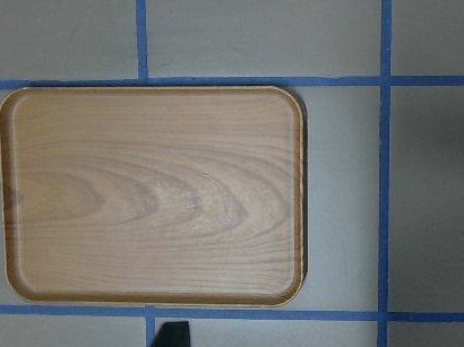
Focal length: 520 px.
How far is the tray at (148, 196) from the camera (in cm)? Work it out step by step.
Real size: about 31.2 cm
Edge pixels: (3, 196), (303, 196)
Size in the image = 303 - 3 = 300 px
Distance from the camera = focal length * real size / size in the image = 520 * 31.2 / 300 = 54.1 cm
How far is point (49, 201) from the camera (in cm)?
54.2
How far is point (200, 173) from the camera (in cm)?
53.1
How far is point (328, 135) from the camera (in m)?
0.52
